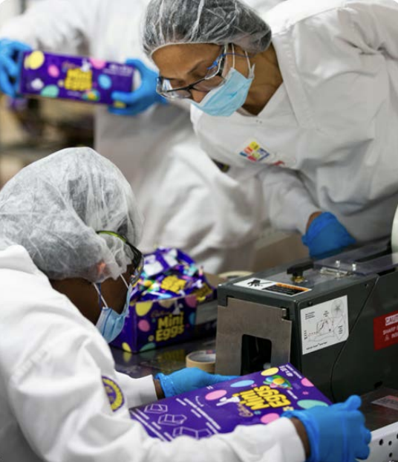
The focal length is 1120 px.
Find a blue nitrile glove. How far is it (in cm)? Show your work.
Position in the image: (188, 380)
Edges: (160, 384), (235, 376)
Span in pixels = √((235 - 160)² + (384 - 376)²) = 75 px
True span ≈ 13.3 cm
Depth = focal length × true span / span in pixels = 1120 × 13.3 / 75 = 198.6 cm
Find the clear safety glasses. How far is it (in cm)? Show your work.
Position in the image: (198, 85)
Edges: (162, 95), (224, 67)
Span in pixels = √((224 - 162)² + (95 - 67)²) = 68 px
True span ≈ 13.7 cm
Depth = focal length × true span / span in pixels = 1120 × 13.7 / 68 = 225.6 cm
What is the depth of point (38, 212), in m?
1.764
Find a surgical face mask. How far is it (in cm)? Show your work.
Position in the image: (111, 316)
Edges: (108, 342), (121, 275)
Span in pixels = √((121 - 108)² + (342 - 275)²) = 68 px
True span ≈ 11.4 cm
Depth = focal length × true span / span in pixels = 1120 × 11.4 / 68 = 187.8 cm
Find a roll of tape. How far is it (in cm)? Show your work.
Position in the image: (202, 360)
Edges: (185, 359), (214, 362)
Span in pixels = √((214 - 185)² + (362 - 359)²) = 29 px
True span ≈ 5.8 cm
Depth = focal length × true span / span in pixels = 1120 × 5.8 / 29 = 224.0 cm
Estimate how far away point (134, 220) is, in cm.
187.8
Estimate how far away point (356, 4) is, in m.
2.254
